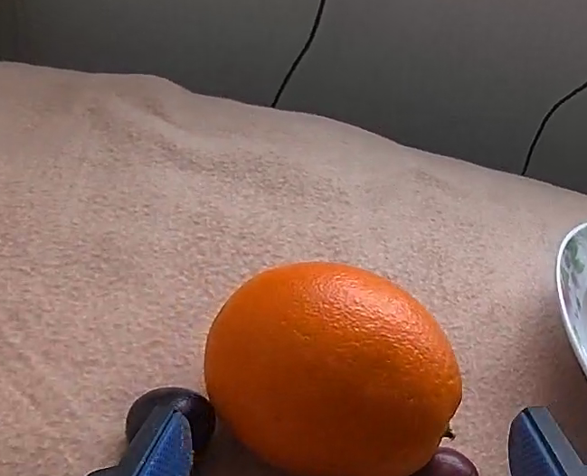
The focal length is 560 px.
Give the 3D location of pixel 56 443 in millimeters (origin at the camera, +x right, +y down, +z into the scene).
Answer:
(-72, 60, 147)

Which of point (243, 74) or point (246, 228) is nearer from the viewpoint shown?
point (246, 228)

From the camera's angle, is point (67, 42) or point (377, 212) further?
point (67, 42)

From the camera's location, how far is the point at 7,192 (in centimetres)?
21.6

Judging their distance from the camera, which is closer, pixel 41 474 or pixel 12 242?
pixel 41 474

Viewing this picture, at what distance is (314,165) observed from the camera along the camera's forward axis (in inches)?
11.02

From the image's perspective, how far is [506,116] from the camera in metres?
0.46

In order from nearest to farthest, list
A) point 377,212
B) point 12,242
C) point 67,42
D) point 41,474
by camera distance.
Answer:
point 41,474 → point 12,242 → point 377,212 → point 67,42

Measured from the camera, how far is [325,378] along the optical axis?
134 mm

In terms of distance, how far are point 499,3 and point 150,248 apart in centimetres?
34.6

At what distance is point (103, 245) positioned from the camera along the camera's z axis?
20.9cm

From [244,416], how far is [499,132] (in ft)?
1.35

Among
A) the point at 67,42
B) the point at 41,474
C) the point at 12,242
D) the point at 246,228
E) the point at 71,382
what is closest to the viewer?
the point at 41,474

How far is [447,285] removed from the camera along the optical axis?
0.800 feet

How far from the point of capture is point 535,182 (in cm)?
35.0

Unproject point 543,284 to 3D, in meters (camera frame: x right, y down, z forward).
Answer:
(0.127, 0.023, 0.263)

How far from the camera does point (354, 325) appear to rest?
0.457 ft

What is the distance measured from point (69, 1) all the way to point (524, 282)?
0.40 metres

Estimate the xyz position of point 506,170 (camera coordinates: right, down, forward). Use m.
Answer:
(0.202, -0.067, 0.500)

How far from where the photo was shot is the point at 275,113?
0.31 metres

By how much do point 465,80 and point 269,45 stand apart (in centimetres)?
16.6

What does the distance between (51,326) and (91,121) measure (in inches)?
4.99

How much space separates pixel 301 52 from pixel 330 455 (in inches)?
13.84
